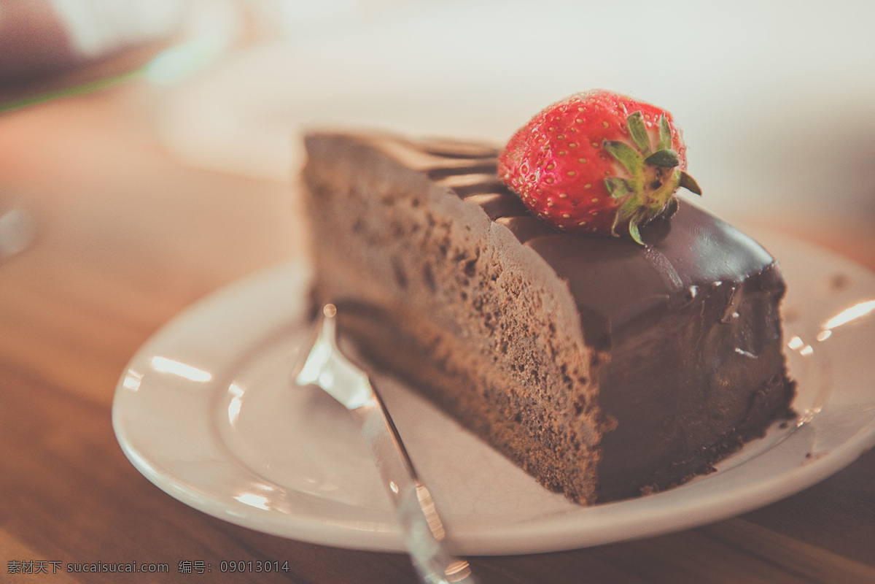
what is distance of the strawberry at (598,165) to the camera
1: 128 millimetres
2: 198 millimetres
2
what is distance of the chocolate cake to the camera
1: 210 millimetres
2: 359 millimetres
1
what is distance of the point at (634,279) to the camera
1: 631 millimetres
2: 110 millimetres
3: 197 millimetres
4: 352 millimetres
3
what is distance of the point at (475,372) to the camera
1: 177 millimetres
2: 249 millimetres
2
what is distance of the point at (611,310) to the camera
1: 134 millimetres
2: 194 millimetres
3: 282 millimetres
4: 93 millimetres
2
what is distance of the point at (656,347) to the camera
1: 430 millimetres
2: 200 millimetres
2
